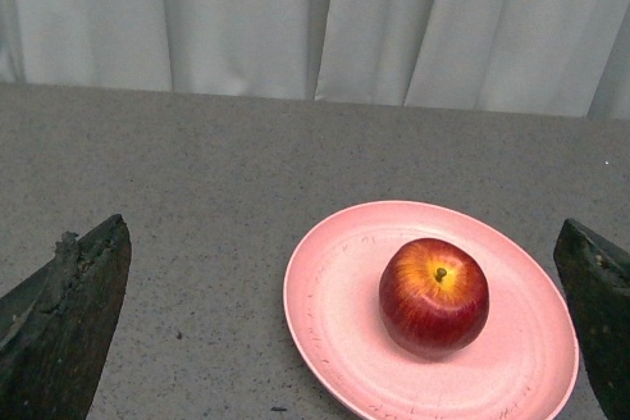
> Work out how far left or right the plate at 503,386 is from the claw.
0.144 meters right, approximately.
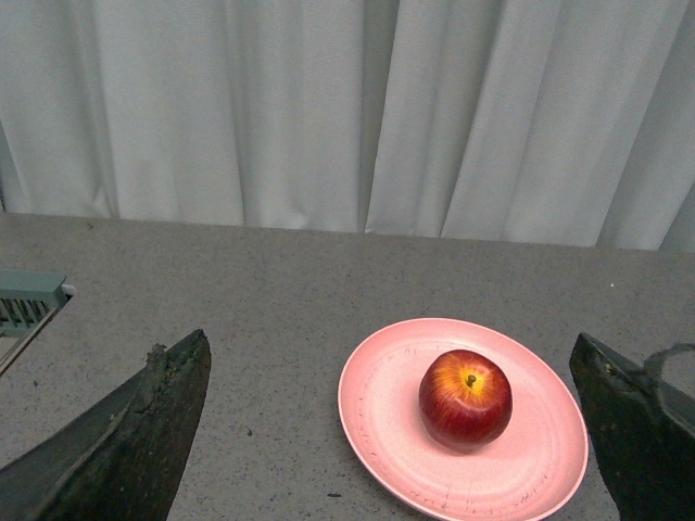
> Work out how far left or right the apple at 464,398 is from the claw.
0.085 meters right, approximately.
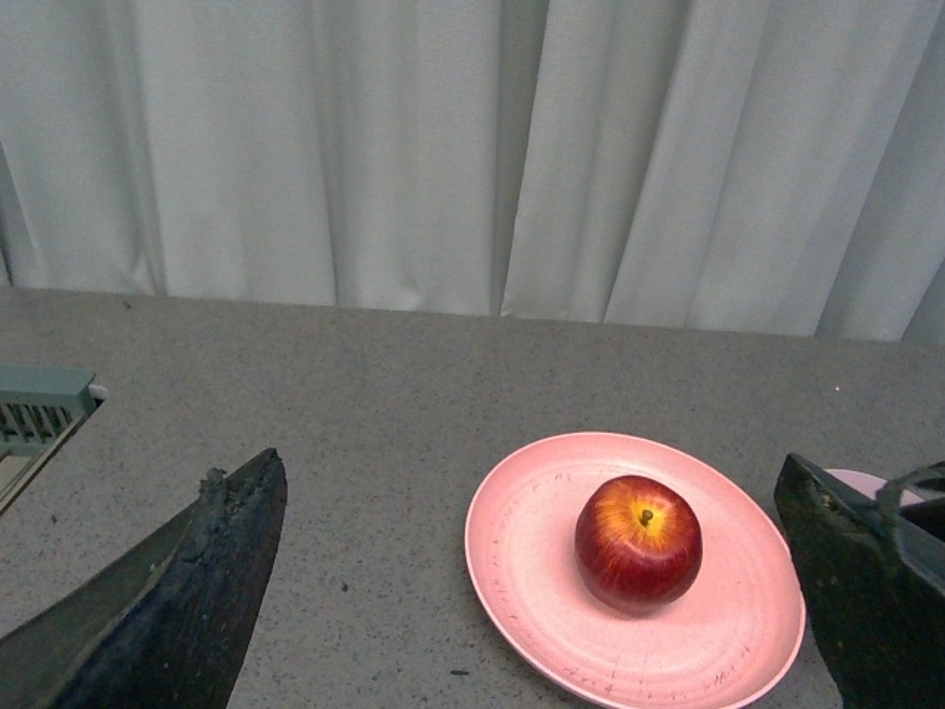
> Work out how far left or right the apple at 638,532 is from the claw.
0.090 meters right, approximately.
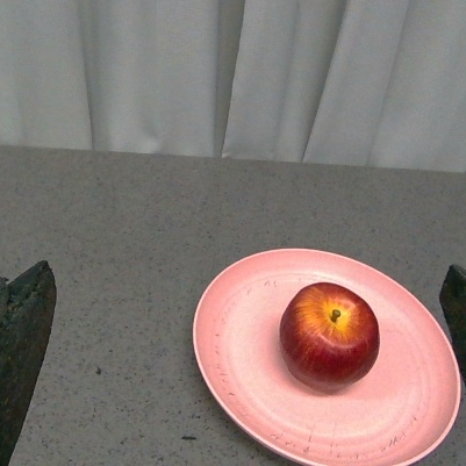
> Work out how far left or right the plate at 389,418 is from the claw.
0.140 meters right, approximately.
